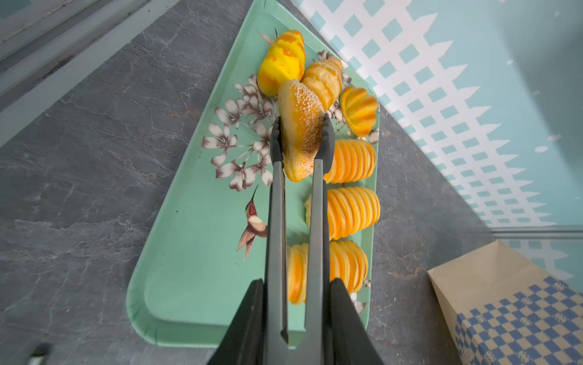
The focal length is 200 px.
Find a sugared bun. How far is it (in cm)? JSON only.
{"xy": [300, 126], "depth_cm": 15.2}
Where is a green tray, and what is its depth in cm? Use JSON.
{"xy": [189, 252], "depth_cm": 21.1}
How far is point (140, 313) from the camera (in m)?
0.175
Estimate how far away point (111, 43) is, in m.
0.219
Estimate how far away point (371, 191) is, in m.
0.340
